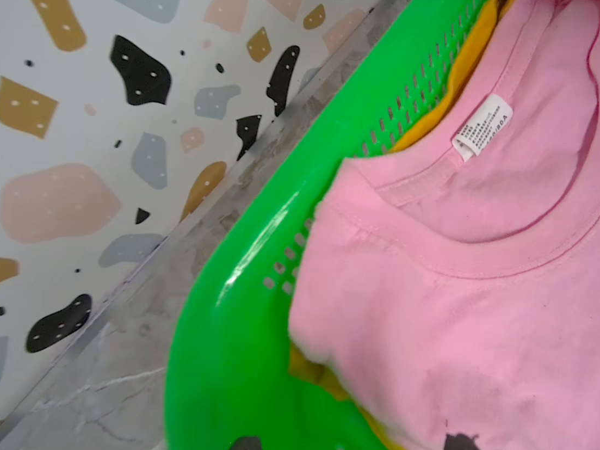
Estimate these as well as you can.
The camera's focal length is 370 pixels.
Query: Find the distance between the point at (x=510, y=150) and the camera.
Result: Roughly 0.196 metres.
Query: How far does the point at (x=113, y=400) lie from the point of view of this shot?
Result: Roughly 0.248 metres.
Query: The point at (x=444, y=156) closer than the point at (x=166, y=158)?
Result: Yes.
Query: Calculate the distance from the point at (x=510, y=150) to the point at (x=548, y=116).
Result: Roughly 0.030 metres.
Query: Estimate depth: the point at (x=548, y=116).
Result: Roughly 0.195 metres.
Query: Between the point at (x=193, y=41) and the point at (x=493, y=215), which is further from where the shot was taken?
Result: The point at (x=193, y=41).
